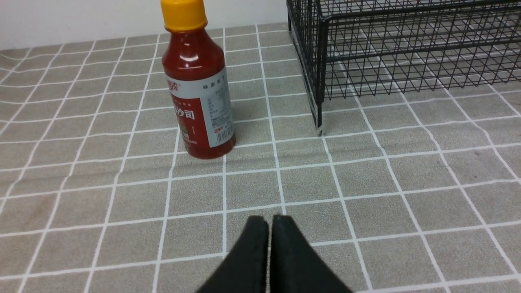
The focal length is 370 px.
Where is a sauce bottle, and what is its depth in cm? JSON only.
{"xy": [194, 66], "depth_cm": 27.1}
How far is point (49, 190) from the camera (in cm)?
31.9
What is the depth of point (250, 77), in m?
0.441
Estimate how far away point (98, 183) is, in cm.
32.2
